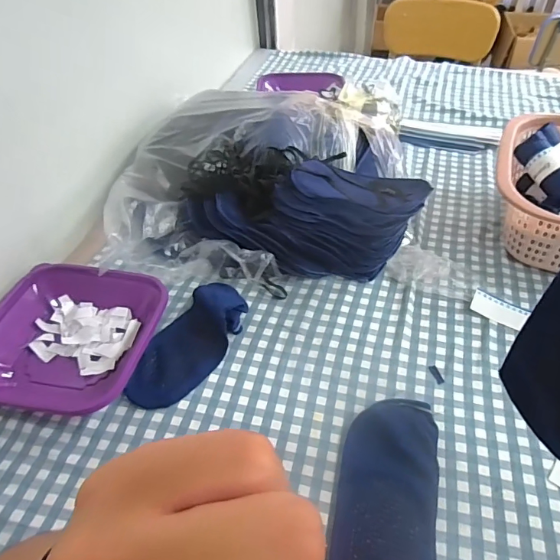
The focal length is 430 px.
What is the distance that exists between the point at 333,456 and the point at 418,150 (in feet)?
1.96

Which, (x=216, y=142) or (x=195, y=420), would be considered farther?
(x=216, y=142)

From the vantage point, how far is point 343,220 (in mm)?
531

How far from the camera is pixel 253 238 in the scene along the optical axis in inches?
22.65

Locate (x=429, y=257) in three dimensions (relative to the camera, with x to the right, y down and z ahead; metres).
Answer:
(0.200, -0.029, 0.560)

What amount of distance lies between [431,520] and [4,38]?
68.9 centimetres

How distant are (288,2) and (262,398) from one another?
111.2cm

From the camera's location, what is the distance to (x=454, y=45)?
4.621 feet

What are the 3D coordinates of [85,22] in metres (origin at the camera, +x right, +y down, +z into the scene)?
(-0.264, -0.353, 0.629)

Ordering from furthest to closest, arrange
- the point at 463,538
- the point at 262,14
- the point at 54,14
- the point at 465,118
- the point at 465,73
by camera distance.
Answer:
the point at 262,14 → the point at 465,73 → the point at 465,118 → the point at 54,14 → the point at 463,538

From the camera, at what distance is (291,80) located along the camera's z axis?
101.0cm

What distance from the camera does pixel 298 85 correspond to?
986mm

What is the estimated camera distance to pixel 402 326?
0.51 metres

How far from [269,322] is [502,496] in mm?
304

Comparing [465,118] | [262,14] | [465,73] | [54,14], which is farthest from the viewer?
[262,14]

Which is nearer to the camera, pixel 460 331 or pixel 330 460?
pixel 330 460

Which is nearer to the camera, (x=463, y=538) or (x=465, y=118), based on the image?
(x=463, y=538)

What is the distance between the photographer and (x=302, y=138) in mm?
618

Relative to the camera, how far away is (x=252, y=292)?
56.5cm

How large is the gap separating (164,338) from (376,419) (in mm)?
265

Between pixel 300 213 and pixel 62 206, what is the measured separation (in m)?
0.34

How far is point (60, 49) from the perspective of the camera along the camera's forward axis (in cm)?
60.2

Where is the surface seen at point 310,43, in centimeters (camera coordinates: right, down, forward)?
(16.3, -116.6, 217.7)
